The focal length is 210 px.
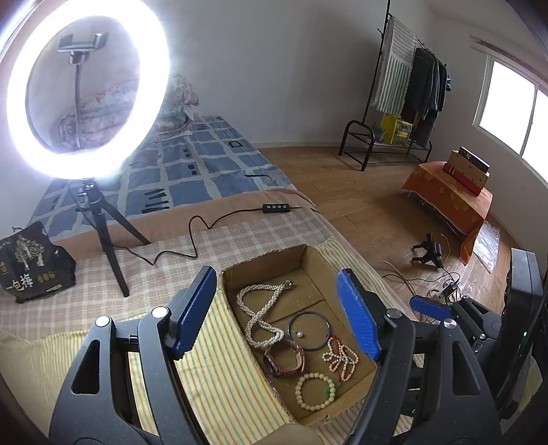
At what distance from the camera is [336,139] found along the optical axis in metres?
2.05

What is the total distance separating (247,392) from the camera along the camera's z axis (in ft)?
0.69

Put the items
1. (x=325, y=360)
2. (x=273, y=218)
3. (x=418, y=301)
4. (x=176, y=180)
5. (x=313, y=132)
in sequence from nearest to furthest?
1. (x=418, y=301)
2. (x=325, y=360)
3. (x=273, y=218)
4. (x=176, y=180)
5. (x=313, y=132)

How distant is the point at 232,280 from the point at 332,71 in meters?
1.93

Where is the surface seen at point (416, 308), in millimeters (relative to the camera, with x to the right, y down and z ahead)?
(158, 104, 180)

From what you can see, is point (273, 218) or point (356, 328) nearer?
point (356, 328)

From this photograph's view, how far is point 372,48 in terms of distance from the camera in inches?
57.10

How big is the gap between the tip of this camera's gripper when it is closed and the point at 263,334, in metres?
0.21

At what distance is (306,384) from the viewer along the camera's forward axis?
8.84 inches

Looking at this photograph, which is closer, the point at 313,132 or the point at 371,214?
the point at 371,214

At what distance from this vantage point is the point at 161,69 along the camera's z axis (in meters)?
0.17

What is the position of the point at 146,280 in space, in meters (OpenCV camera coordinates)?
(-0.237, 0.119, 0.324)

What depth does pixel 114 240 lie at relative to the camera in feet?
1.22

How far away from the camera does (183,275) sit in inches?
13.81

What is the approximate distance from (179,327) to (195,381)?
24.4 cm

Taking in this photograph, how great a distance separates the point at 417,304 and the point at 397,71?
6.602 ft

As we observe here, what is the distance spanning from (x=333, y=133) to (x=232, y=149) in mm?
1457

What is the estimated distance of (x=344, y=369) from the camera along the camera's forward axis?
0.24 m

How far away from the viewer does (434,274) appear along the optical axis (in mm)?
844

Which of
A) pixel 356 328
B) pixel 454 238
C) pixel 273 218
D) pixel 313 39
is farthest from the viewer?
pixel 313 39

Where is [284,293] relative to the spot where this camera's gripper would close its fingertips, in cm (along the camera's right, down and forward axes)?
(1.6, 9.8, 21.6)

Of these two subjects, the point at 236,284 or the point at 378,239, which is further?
the point at 378,239

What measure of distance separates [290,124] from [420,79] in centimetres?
140.8

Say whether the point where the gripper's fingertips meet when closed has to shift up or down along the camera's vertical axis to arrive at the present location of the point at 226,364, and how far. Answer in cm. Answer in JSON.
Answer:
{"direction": "down", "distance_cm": 17.7}

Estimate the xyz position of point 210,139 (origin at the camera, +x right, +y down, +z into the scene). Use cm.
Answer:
(-31.4, -37.5, 95.4)

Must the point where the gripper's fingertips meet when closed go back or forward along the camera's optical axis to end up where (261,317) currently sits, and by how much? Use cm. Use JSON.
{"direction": "forward", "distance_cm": 17.6}

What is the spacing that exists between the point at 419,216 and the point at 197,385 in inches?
61.96
